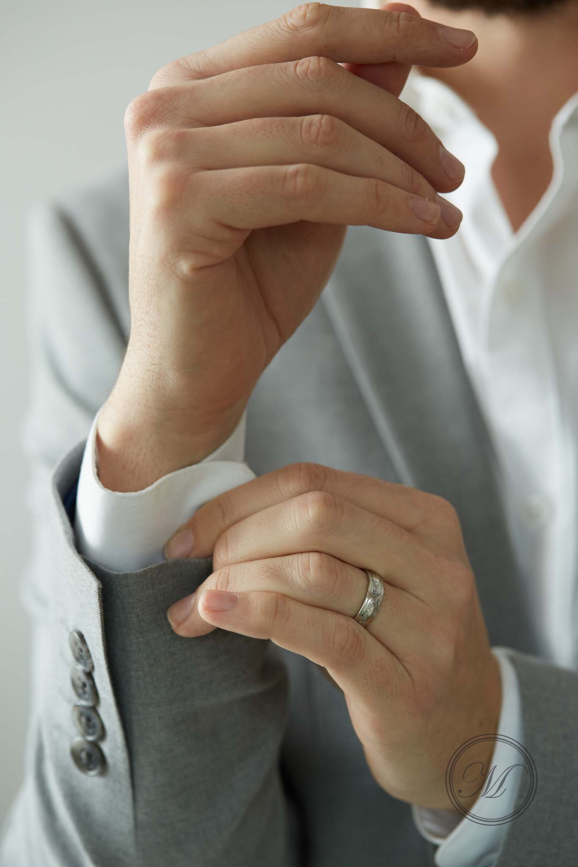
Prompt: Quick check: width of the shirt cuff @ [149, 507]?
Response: Roughly 0.07 m

